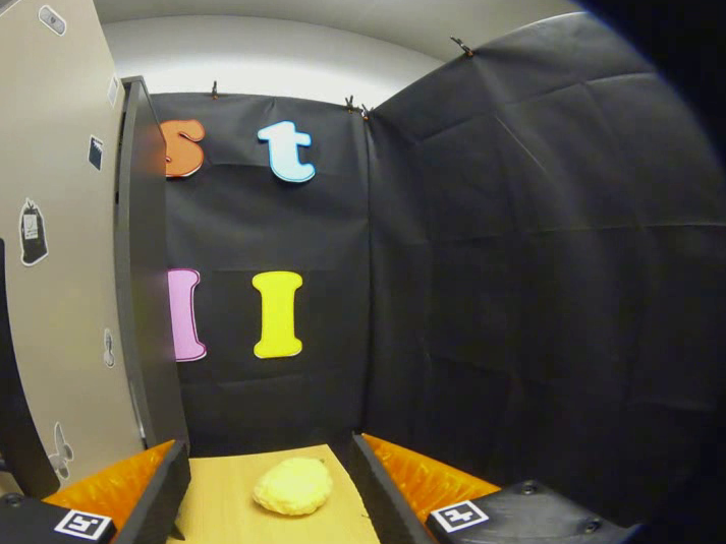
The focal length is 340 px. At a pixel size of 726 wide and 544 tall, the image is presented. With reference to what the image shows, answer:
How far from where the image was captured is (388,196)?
949 millimetres

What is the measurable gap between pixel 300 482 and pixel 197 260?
636 mm

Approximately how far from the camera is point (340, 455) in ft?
2.98

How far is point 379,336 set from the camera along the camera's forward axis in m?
0.94

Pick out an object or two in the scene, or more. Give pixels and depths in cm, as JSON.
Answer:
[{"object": "yellow coaster", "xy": [293, 486], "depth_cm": 43.9}]

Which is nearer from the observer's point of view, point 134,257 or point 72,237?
point 72,237

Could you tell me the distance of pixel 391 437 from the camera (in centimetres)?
84.5

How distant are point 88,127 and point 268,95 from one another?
890 mm

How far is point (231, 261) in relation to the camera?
0.79 meters

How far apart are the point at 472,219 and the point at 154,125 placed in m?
0.67

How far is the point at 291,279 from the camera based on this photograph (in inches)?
34.09

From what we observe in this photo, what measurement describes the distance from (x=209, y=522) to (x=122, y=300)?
0.49m

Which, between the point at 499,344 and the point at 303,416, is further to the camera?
the point at 303,416

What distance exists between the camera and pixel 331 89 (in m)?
1.04

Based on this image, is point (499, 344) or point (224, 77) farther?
point (224, 77)

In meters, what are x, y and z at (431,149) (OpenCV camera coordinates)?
(0.200, -0.360, 0.804)

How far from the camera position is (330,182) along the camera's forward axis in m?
0.95

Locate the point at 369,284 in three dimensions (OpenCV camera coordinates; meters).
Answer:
(0.019, 0.041, 0.980)
